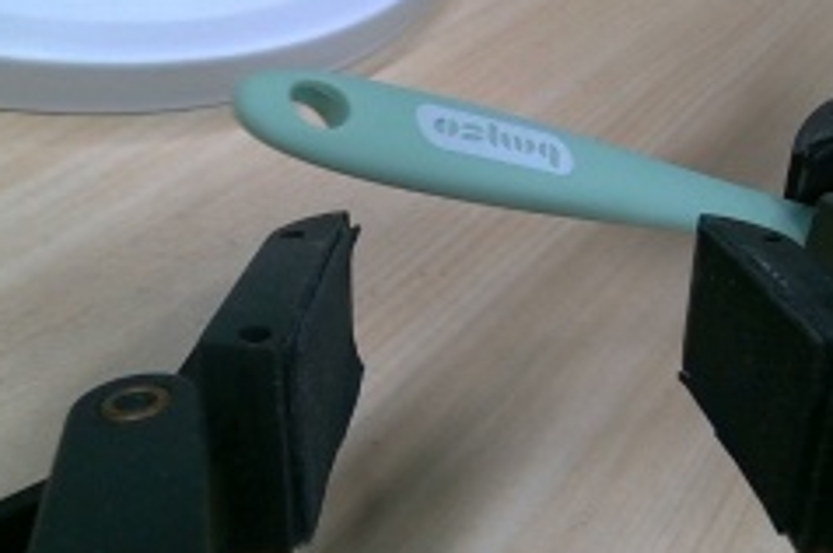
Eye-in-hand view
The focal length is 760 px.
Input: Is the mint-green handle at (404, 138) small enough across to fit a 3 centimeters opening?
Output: yes
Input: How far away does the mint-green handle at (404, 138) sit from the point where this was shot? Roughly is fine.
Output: 9 centimeters
